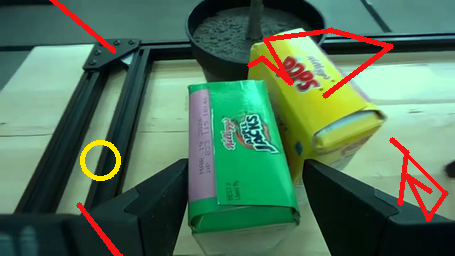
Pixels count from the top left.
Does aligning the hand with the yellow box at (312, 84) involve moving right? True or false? True.
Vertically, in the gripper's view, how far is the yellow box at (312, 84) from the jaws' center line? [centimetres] Up 4 centimeters.
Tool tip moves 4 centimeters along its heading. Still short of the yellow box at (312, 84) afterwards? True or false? False.
